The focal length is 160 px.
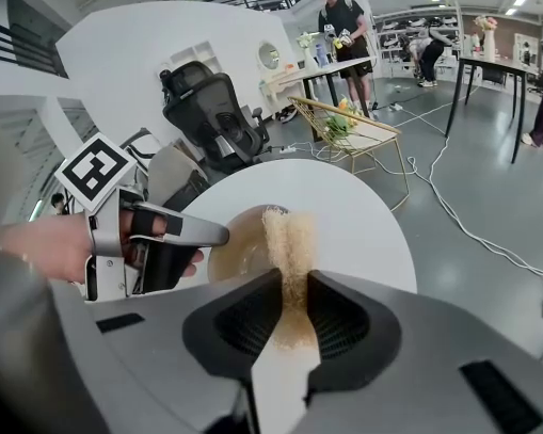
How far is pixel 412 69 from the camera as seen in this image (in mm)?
1779

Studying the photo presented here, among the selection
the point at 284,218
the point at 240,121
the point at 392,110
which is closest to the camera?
the point at 284,218

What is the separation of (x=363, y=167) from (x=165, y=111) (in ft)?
4.940

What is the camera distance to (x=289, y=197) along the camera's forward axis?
27.3cm

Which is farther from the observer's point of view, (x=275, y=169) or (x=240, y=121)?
(x=240, y=121)

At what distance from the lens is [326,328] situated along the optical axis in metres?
0.089

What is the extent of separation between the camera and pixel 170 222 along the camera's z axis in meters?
0.152

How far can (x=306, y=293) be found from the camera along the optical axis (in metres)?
0.108

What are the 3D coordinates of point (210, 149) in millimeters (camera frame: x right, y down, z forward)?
(-481, -501, 1152)

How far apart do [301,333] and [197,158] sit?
127.87 inches

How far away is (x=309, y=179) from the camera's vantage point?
272mm

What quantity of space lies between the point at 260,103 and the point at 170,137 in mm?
1782

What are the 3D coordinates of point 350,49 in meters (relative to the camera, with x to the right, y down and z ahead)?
(0.704, -1.598, 0.920)

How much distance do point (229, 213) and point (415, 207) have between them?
102.1 cm

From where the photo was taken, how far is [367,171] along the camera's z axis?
3.522 ft

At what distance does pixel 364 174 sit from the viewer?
3.521 ft

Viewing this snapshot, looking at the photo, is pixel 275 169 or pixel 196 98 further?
pixel 196 98

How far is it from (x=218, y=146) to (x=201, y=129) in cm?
17.6

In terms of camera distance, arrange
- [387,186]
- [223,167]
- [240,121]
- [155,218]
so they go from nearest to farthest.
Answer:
[155,218] → [387,186] → [240,121] → [223,167]

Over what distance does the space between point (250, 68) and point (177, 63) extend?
4.231 feet

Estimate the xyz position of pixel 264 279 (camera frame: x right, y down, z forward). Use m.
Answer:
(-0.005, 0.038, 0.097)

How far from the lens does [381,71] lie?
7.800 feet

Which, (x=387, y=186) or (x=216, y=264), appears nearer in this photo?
(x=216, y=264)
